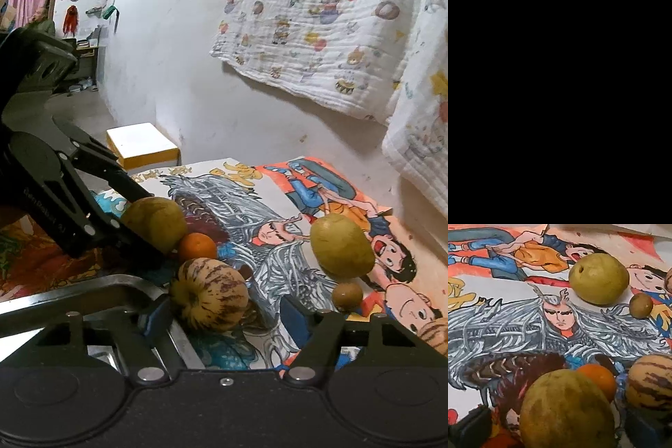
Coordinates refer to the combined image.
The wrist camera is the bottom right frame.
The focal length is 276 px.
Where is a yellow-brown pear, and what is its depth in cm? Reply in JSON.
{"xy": [568, 428], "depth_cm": 12.7}
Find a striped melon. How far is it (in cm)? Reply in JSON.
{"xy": [662, 386], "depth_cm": 16.5}
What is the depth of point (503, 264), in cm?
30.4
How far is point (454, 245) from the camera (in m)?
0.309
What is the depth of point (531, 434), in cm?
13.3
